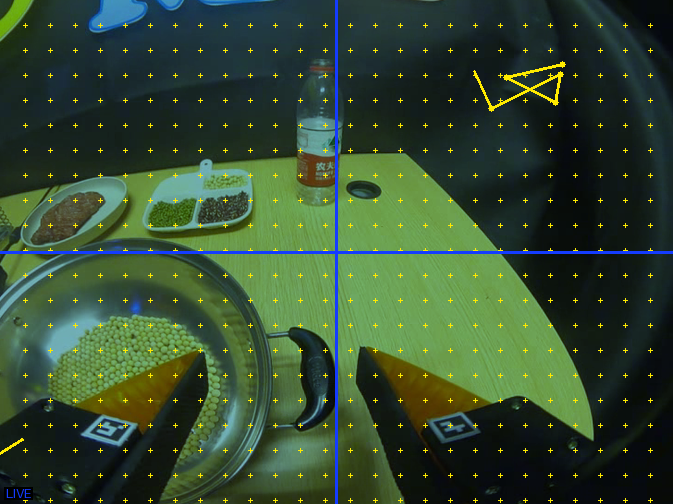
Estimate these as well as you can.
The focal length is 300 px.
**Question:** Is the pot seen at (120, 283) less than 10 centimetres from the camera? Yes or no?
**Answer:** No

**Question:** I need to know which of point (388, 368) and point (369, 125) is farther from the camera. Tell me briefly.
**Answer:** Point (369, 125) is the more distant one.

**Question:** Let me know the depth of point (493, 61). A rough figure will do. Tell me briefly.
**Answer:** About 42 centimetres from the camera.

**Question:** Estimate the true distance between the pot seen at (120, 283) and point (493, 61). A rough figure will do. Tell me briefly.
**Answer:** Close to 74 centimetres.

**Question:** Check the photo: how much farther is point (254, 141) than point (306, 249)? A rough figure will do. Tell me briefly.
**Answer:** Approximately 14 centimetres.

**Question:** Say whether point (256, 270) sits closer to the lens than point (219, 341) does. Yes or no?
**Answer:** No

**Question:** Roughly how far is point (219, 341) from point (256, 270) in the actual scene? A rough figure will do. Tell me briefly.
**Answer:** 12 centimetres or so.

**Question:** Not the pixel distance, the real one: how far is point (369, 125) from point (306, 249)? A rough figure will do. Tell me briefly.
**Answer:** Straight line: 33 centimetres.

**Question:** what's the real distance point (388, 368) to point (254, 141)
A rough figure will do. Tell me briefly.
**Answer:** Just about 48 centimetres.

